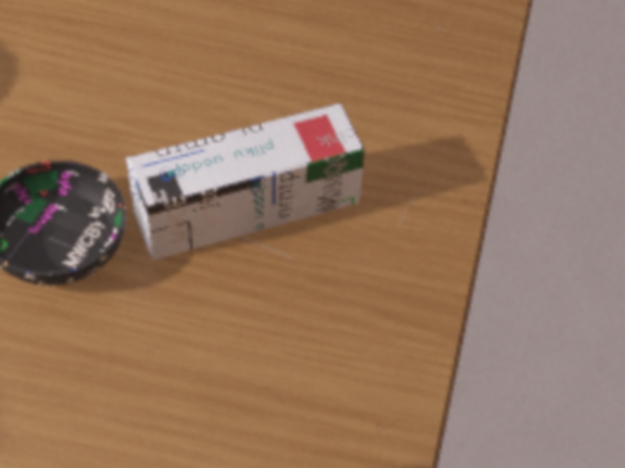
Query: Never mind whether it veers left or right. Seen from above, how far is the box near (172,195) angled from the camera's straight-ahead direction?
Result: 66°
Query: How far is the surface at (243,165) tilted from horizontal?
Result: 1°
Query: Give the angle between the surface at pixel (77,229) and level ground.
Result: 0°
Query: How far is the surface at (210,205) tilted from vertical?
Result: 1°
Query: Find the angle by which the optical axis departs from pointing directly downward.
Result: 37°
